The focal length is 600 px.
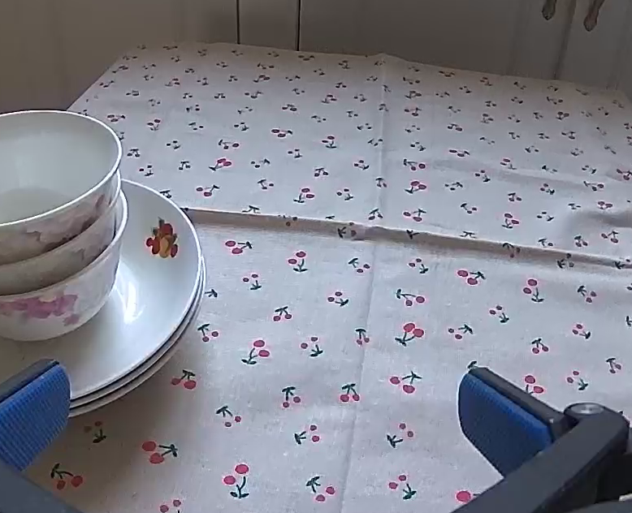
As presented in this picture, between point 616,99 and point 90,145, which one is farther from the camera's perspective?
point 616,99

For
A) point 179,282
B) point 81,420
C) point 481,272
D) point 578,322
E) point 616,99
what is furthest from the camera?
point 616,99

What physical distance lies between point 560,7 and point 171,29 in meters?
0.564

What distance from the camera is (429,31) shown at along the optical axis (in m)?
0.796

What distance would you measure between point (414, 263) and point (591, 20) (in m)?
0.579

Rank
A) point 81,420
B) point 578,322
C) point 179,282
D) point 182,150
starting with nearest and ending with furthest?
1. point 81,420
2. point 179,282
3. point 578,322
4. point 182,150

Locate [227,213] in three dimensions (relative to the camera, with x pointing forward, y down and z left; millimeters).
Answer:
(411, -30, 60)

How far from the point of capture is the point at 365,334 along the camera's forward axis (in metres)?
0.340

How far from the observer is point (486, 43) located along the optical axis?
79.5cm

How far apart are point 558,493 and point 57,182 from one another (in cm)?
29.1

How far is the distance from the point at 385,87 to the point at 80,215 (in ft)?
1.294

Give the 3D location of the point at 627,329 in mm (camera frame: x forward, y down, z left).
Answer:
(346, 47, -198)

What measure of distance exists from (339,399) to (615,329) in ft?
0.602

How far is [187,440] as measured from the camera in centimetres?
28.2

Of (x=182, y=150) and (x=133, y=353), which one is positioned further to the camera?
(x=182, y=150)

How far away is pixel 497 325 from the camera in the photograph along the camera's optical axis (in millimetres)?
349

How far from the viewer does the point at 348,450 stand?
28.1 centimetres

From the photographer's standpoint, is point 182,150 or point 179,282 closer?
point 179,282

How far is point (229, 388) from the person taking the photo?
30.8 centimetres

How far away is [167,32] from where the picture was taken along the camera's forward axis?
2.739ft

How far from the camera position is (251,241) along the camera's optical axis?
0.398 m

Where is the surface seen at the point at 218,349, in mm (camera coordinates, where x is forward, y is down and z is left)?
(327, 51, 53)

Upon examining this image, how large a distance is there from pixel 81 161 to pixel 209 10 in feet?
1.968
